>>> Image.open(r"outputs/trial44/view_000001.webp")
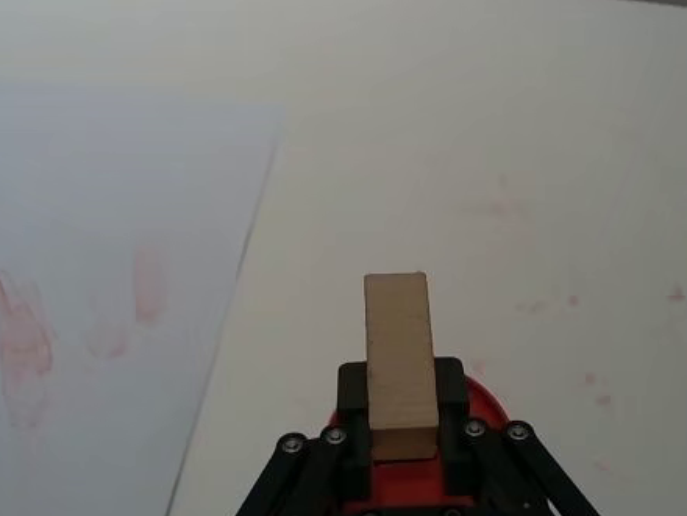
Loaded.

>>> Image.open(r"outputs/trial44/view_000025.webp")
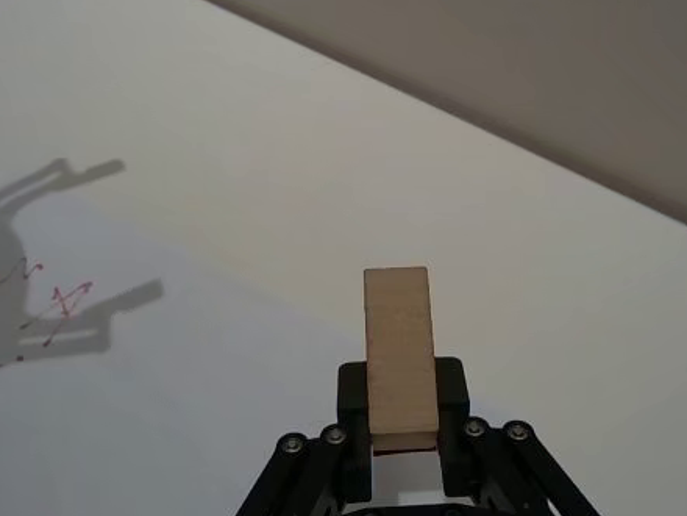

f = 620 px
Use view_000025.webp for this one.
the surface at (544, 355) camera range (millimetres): 270
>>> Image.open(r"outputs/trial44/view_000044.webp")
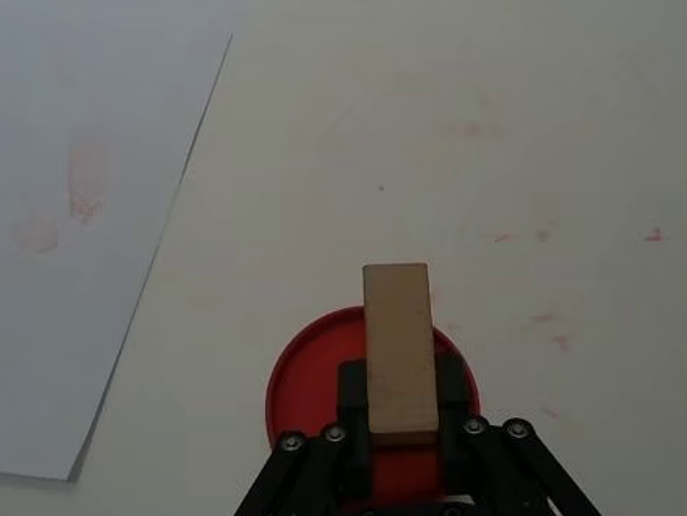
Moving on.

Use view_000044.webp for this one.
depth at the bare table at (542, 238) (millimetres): 230
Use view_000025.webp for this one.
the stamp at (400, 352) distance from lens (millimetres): 170
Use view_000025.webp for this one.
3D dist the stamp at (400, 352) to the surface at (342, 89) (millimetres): 222
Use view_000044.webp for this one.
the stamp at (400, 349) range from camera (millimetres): 168
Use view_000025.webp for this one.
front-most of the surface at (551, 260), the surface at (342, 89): surface at (551, 260)
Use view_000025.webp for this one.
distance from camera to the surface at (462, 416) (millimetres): 160
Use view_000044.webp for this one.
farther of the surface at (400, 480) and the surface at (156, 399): surface at (156, 399)
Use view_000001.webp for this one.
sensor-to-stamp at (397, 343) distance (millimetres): 171
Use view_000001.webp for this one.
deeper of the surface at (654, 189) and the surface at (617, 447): surface at (654, 189)
